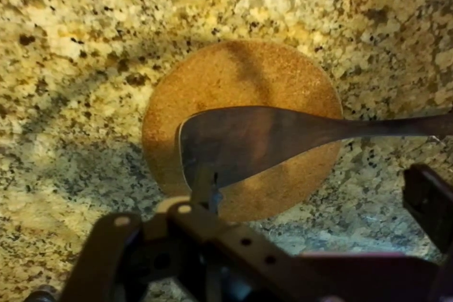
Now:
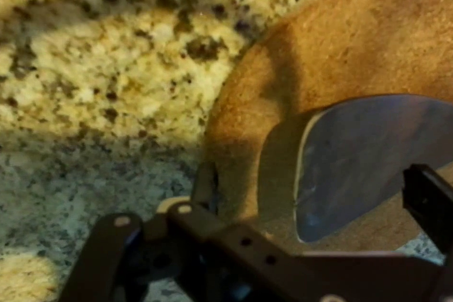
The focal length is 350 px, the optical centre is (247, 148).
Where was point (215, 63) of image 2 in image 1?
[144, 87]
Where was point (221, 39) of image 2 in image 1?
[145, 74]
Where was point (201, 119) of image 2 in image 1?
[139, 118]
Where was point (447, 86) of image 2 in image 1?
[296, 101]
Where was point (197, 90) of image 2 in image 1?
[134, 102]
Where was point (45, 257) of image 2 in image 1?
[57, 193]
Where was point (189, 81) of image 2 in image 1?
[130, 97]
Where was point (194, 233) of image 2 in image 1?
on the gripper
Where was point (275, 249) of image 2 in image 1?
on the gripper
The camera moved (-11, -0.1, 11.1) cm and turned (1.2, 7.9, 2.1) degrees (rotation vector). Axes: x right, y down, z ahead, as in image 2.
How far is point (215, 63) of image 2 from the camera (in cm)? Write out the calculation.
Match in image 1: (144, 87)
Lens distortion: small
Corrected for the turn = (144, 87) rotated by (-1.2, -7.9, -2.1) degrees = (87, 96)
Disparity in x = 87 - 215 = -128 px
Pixels from centre = 87 - 247 = -160 px
Depth = (focal length × move right - pixels from centre × move ahead) / disparity = (350 × (-11) - (-160) × 11.1) / (-128) = (-3850 - (-1776)) / (-128) = -2074 / (-128) = 16.2 cm
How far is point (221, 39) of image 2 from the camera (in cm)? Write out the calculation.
Match in image 1: (145, 74)
Lens distortion: small
Corrected for the turn = (145, 74) rotated by (-1.2, -7.9, -2.1) degrees = (88, 83)
Disparity in x = 88 - 221 = -133 px
Pixels from centre = 88 - 247 = -159 px
Depth = (focal length × move right - pixels from centre × move ahead) / disparity = (350 × (-11) - (-159) × 11.1) / (-133) = (-3850 - (-1764.9)) / (-133) = -2085.1 / (-133) = 15.7 cm
